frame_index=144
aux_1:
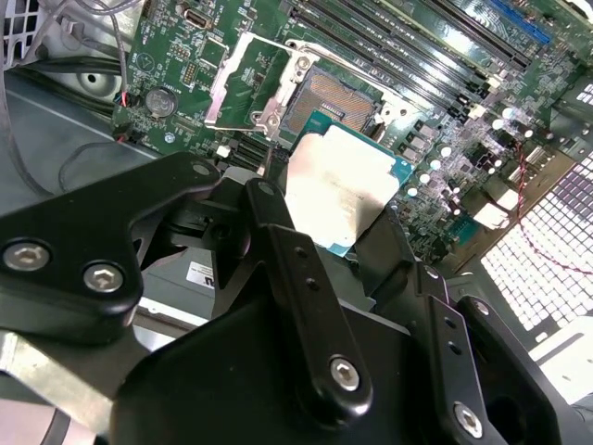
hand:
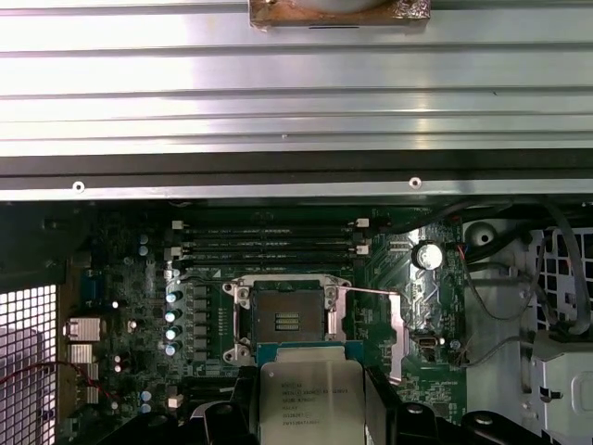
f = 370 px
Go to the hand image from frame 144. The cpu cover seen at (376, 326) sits 29.2 centimetres from the camera.
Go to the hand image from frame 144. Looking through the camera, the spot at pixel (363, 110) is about 31.9 centimetres away.
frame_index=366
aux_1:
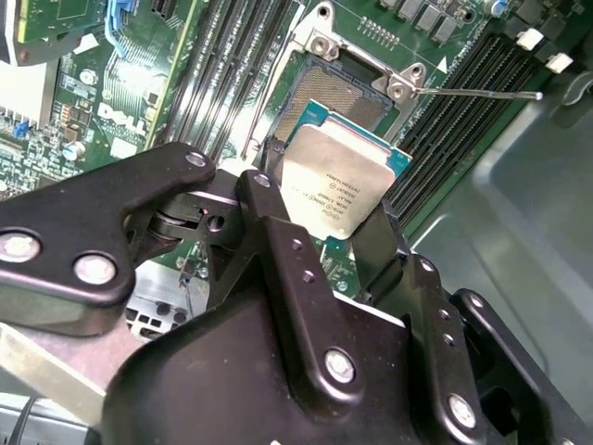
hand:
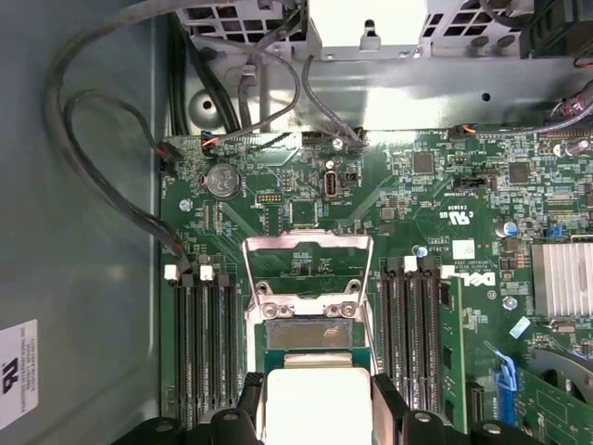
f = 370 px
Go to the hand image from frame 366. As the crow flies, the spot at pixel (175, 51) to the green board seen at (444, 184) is 19.8 centimetres.
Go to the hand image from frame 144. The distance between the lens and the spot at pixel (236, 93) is 32.0 centimetres.
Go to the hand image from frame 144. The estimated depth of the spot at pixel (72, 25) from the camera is 32.2 centimetres.
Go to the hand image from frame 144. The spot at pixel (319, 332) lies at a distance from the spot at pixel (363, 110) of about 19.1 centimetres.
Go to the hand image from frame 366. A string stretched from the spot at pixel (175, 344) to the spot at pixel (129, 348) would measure 3.2 centimetres.
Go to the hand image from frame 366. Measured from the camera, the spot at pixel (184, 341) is 21.8 centimetres away.
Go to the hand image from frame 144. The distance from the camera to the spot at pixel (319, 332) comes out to 28.9 centimetres.
